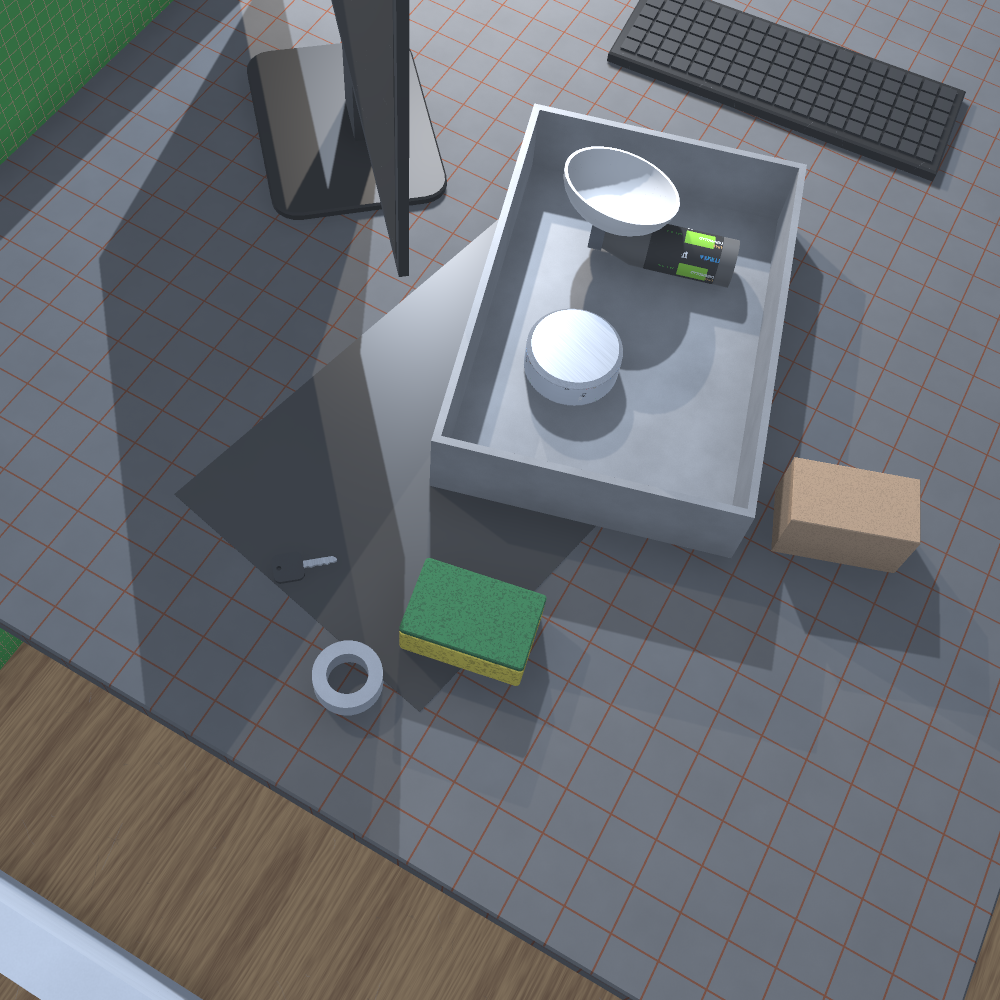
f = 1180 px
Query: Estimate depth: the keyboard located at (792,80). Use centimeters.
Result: Approx. 122.8 centimetres.
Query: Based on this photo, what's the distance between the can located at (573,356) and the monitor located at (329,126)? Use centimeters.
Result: Approx. 36.5 centimetres.
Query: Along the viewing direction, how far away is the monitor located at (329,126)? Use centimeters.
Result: Approx. 116.3 centimetres.
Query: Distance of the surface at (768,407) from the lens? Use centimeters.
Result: Approx. 96.6 centimetres.
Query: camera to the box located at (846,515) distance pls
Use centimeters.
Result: Approx. 94.4 centimetres.
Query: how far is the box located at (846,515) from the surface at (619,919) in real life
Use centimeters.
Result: Approx. 36.0 centimetres.
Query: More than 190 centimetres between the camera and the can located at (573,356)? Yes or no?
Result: No.
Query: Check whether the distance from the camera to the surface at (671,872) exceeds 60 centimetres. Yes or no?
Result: Yes.
